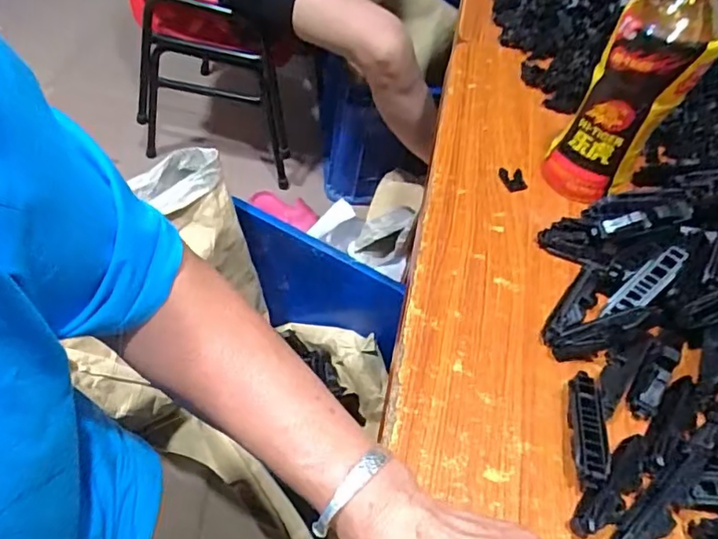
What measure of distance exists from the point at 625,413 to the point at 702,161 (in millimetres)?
282

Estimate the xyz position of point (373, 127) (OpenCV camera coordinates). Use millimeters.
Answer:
(23, -285, 1178)

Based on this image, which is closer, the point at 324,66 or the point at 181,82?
the point at 181,82

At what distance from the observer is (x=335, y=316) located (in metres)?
0.941

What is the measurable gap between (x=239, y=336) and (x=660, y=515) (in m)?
0.267

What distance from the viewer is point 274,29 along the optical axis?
1.079 metres

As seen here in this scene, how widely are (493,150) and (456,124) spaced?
50 mm

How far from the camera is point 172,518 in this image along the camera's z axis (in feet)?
1.328

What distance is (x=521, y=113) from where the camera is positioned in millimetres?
616

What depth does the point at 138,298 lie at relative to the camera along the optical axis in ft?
0.984

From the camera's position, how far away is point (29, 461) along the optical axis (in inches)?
10.08

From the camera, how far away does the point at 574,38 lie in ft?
2.159

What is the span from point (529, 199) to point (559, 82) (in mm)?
171

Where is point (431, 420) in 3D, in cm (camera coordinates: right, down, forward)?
(4.7, 10.3, 38.4)

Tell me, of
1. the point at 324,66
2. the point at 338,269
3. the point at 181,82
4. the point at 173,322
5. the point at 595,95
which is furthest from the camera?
the point at 324,66

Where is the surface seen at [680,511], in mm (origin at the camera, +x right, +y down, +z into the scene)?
(196, 151, 371)

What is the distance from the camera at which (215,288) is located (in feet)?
1.097

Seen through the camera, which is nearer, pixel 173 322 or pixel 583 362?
pixel 173 322

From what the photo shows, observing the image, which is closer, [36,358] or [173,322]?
[36,358]

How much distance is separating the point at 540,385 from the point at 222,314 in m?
0.233

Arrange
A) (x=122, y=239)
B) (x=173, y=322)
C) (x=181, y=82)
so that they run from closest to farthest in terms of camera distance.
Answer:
1. (x=122, y=239)
2. (x=173, y=322)
3. (x=181, y=82)

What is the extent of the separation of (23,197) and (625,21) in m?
0.420

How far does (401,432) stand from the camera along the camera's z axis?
37.5 cm
